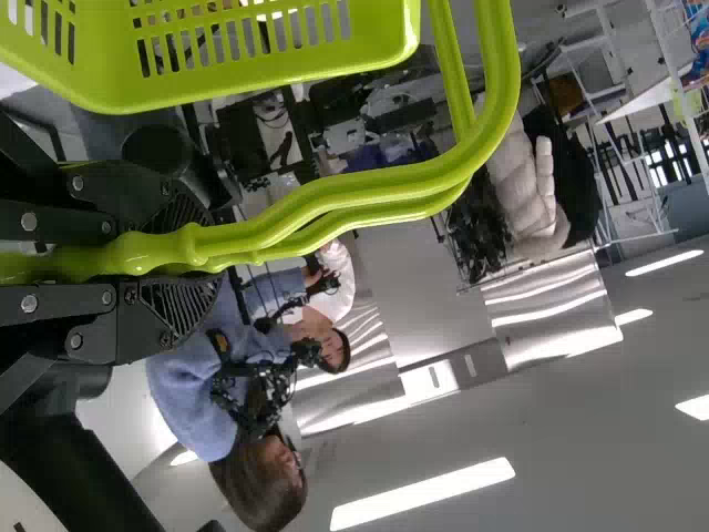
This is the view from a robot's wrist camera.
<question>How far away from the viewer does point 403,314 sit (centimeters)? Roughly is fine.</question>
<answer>Point 403,314 sits about 394 cm away.</answer>
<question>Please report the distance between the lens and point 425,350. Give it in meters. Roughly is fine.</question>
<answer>Depth: 3.88 m.</answer>
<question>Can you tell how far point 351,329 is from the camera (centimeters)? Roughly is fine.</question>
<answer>390 cm or so.</answer>
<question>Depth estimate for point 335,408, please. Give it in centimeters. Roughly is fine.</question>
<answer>It's 393 cm away.</answer>
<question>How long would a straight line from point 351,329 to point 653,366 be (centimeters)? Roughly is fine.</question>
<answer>Looks like 252 cm.</answer>
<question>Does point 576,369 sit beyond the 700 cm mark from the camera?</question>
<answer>No.</answer>
